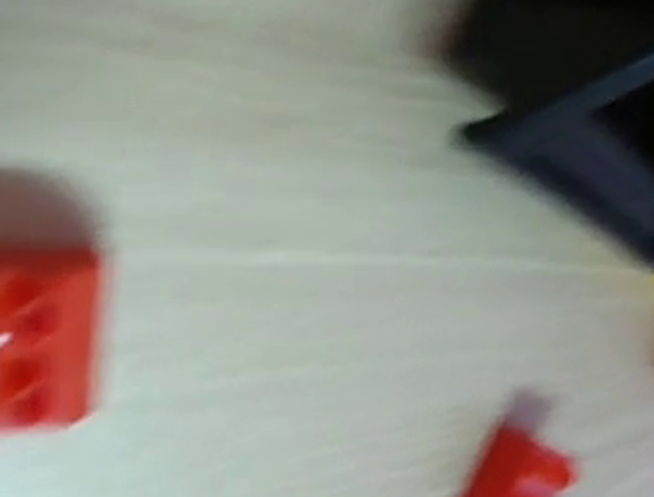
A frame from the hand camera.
<question>Please tell me the depth of the spot at (515, 399) as seen from the camera.
(A) 12 in
(B) 23 in</question>
<answer>A</answer>
<question>Give the 3D distance separating the spot at (249, 489) and the spot at (499, 423).
(A) 2 in
(B) 4 in
(C) 6 in
(D) 3 in</question>
<answer>B</answer>
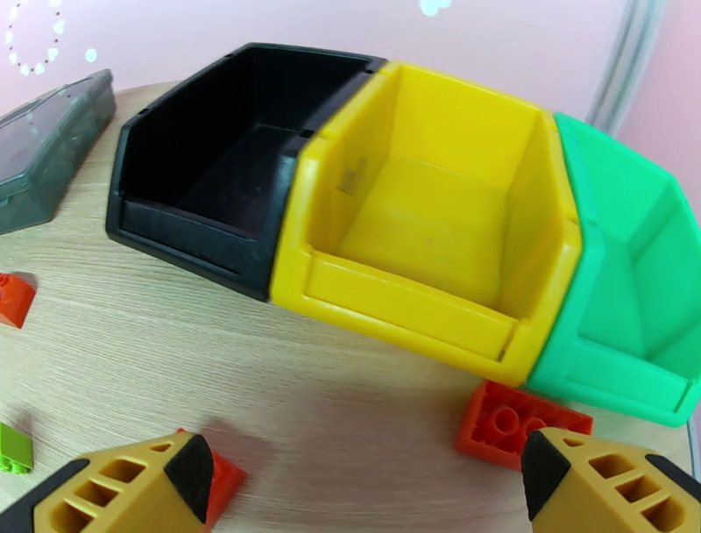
<question>Please tell me the depth of the red lego @ (517, 424) as seen from the camera.
(A) 6 in
(B) 10 in</question>
<answer>A</answer>
<question>Give the 3D distance separating the red lego @ (517, 424) and the table @ (351, 386).
(A) 3 in
(B) 1 in</question>
<answer>A</answer>
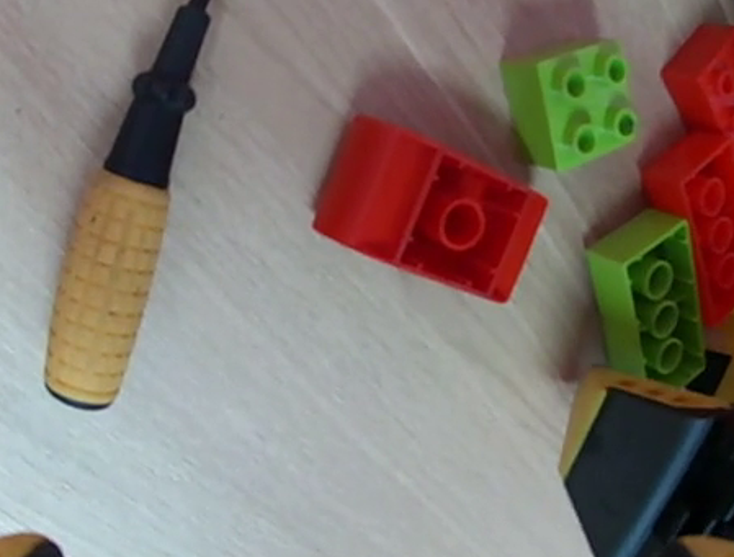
<question>Please tell me the depth of the wooden-handled screwdriver @ (129, 213) as seen from the camera.
(A) 12 in
(B) 6 in</question>
<answer>B</answer>
<question>Give the 3D distance separating the spot at (497, 240) and the wooden-handled screwdriver @ (129, 213).
(A) 4 in
(B) 5 in</question>
<answer>A</answer>
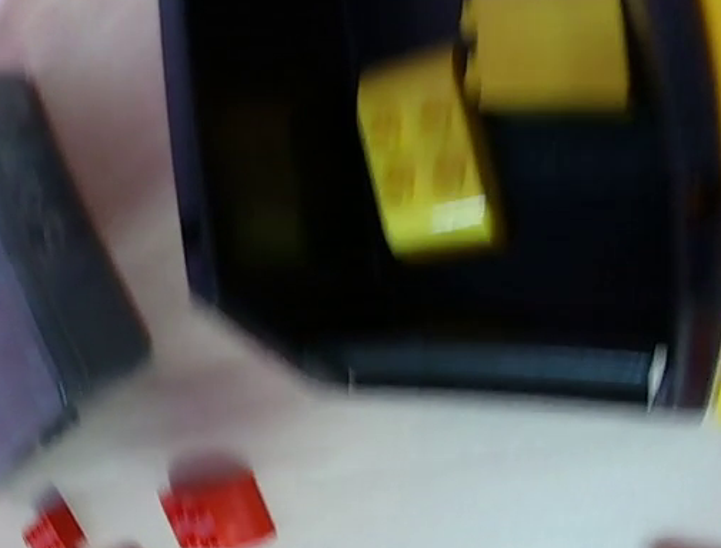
<question>Please tell me the depth of the black bin @ (197, 113) as seen from the camera.
(A) 11 in
(B) 5 in</question>
<answer>B</answer>
<question>Give the 3D distance separating the spot at (691, 348) and the black bin @ (197, 113).
(A) 5 in
(B) 9 in
(C) 31 in
(D) 17 in</question>
<answer>A</answer>
